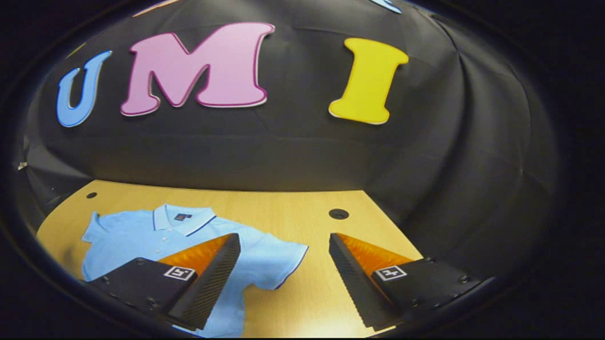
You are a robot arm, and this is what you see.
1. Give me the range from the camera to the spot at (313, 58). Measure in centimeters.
35.4 centimeters.
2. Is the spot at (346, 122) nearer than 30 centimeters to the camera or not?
No.
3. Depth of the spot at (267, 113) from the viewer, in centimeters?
41.1 centimeters.
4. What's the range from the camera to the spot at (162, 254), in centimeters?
25.8 centimeters.
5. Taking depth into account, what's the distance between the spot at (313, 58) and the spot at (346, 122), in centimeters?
21.2 centimeters.
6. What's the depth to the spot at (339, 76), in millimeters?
390 millimeters.
